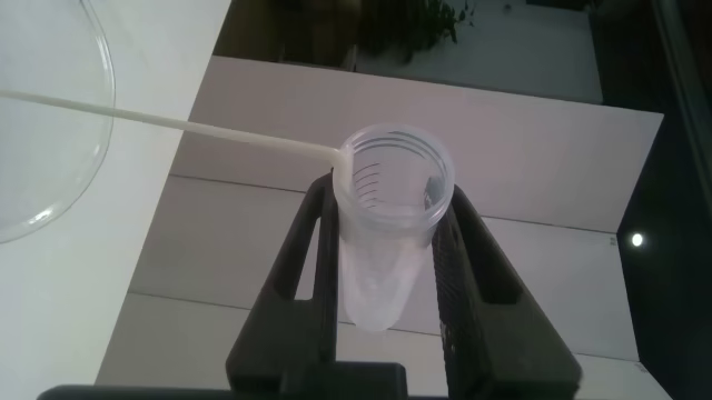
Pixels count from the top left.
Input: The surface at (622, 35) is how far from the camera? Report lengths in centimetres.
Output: ~272.1 cm
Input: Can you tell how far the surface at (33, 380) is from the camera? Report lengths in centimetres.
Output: ~22.5 cm
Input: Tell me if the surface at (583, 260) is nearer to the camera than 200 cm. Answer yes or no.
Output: yes
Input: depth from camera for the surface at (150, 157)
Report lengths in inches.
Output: ~12.6 in
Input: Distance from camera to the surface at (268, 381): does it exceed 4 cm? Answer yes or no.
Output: yes
